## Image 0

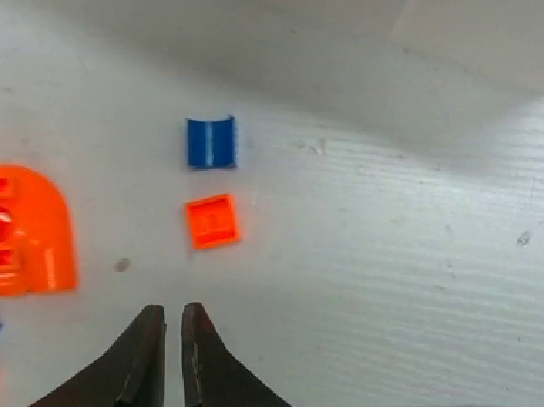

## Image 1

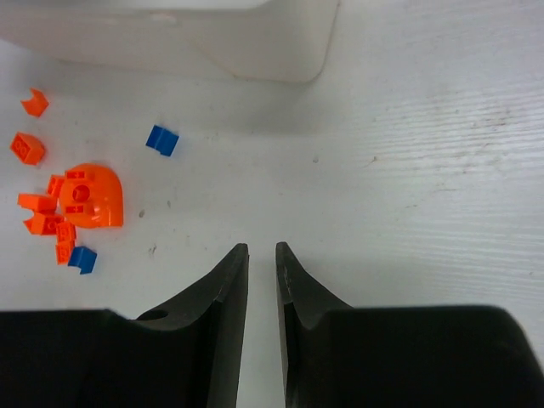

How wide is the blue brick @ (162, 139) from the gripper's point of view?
0.7 in
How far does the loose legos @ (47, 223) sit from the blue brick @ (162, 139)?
4.7 in
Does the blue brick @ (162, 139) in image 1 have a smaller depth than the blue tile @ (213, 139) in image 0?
nope
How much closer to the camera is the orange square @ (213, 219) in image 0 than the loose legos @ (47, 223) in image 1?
2.6 in
